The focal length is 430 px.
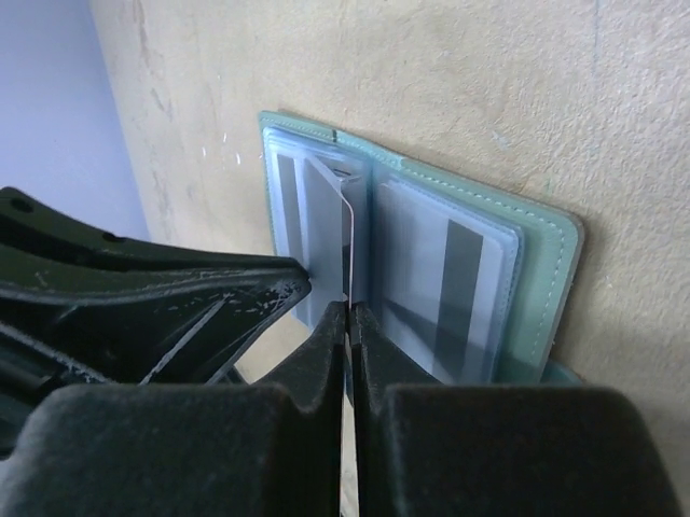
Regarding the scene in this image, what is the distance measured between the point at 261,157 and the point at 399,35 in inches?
4.98

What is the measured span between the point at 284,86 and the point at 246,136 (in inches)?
2.40

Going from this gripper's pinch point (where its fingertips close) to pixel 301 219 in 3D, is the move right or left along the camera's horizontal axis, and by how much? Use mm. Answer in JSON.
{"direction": "left", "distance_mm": 21}

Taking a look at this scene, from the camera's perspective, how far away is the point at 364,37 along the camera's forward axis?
0.446 feet

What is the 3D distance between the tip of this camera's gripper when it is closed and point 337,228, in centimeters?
2.9

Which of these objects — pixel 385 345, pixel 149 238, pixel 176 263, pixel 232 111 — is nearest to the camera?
pixel 385 345

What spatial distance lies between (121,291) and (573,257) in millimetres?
142

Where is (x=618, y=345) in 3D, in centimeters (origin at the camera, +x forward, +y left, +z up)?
(9.5, -6.1, -1.8)

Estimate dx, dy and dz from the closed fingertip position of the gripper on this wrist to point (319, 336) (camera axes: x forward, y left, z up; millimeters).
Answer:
(-42, 7, -3)

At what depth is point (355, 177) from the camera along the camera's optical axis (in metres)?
0.15

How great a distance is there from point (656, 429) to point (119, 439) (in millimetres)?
109

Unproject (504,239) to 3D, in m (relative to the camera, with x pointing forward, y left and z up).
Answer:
(0.104, -0.037, 0.006)

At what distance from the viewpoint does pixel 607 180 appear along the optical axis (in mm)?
87

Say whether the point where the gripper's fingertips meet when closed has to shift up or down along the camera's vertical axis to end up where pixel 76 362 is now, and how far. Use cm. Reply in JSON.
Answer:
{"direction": "down", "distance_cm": 1.9}

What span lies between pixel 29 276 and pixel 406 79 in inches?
5.32

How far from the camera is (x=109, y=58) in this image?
0.55 m

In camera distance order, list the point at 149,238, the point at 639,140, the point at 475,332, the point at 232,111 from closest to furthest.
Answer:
the point at 639,140, the point at 475,332, the point at 232,111, the point at 149,238

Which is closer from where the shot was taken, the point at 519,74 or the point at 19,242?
the point at 519,74

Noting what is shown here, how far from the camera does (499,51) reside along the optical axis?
99 mm

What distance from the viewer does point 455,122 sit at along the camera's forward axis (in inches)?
4.56

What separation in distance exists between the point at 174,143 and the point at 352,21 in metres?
0.30

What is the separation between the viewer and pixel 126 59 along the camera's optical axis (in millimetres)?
460

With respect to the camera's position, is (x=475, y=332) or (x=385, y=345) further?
(x=475, y=332)

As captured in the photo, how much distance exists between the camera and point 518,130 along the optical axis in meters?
0.10

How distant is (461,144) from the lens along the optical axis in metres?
0.12

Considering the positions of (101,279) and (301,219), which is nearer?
(101,279)

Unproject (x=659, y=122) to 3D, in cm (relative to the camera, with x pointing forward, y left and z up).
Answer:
(7.7, -5.7, 2.6)
